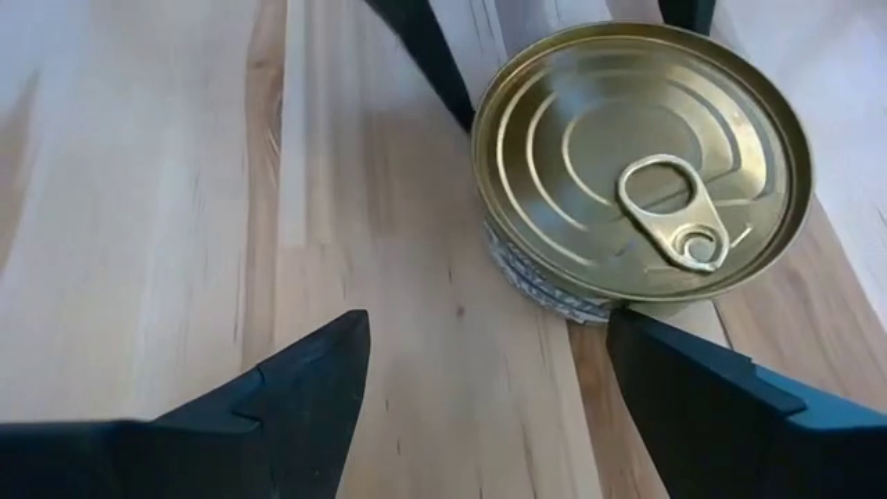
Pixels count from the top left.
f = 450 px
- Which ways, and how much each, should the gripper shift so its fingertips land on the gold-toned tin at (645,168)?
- Right: 36 mm, then up: 36 mm, then forward: 12 mm.
